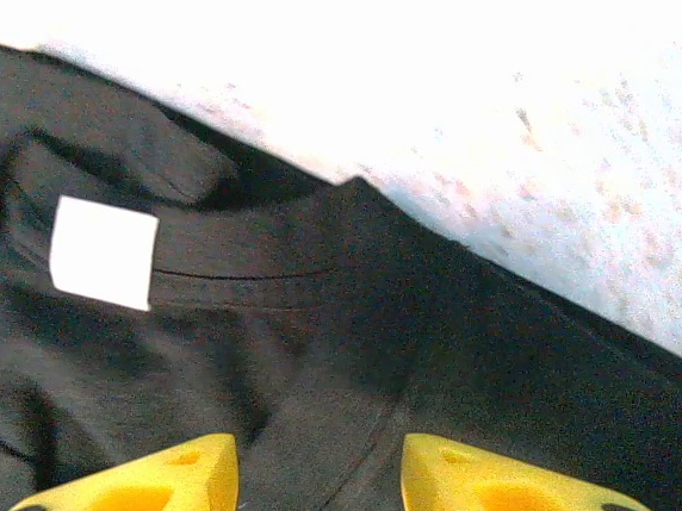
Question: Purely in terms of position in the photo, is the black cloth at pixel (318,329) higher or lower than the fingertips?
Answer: Higher

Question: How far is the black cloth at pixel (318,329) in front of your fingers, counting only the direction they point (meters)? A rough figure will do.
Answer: About 0.05 m

